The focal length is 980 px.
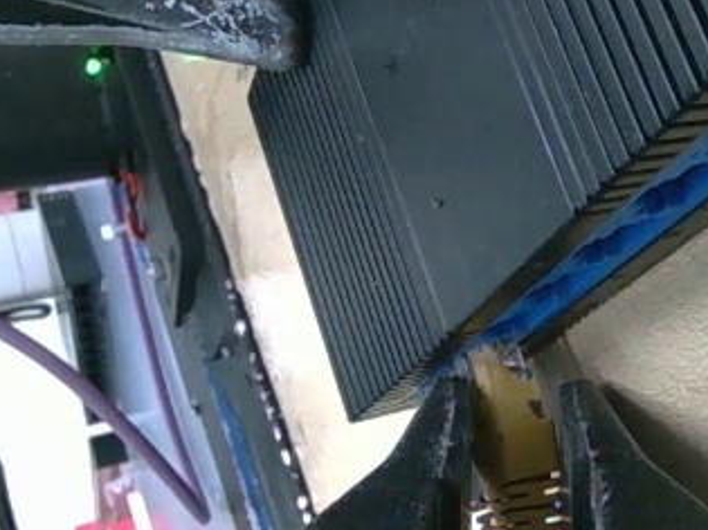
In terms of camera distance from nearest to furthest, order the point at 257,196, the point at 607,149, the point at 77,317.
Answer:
the point at 607,149 < the point at 257,196 < the point at 77,317

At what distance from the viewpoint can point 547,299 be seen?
12.5cm

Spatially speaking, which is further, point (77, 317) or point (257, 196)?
point (77, 317)

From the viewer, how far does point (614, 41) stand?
0.263ft

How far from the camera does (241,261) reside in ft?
1.169

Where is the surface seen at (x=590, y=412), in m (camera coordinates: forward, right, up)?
(0.120, 0.030, -0.019)

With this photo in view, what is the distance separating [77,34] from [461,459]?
99 mm

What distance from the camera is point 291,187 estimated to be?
175mm

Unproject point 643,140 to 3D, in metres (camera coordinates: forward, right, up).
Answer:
(0.079, 0.024, 0.010)

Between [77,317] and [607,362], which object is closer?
[607,362]

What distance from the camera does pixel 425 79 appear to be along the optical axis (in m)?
0.119

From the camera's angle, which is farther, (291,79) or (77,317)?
(77,317)

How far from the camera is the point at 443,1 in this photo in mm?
110

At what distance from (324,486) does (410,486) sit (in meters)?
0.221

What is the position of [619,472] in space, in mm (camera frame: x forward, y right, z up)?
(99, 28, -22)

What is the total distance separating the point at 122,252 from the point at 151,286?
0.271 ft

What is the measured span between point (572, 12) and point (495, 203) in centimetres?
2.7

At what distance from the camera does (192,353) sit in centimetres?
44.3

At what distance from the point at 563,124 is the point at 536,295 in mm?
34

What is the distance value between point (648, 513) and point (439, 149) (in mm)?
52

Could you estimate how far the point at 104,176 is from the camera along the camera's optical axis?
0.454 metres

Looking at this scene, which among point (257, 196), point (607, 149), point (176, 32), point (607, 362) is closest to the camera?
point (607, 149)

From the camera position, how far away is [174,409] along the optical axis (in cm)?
53.3
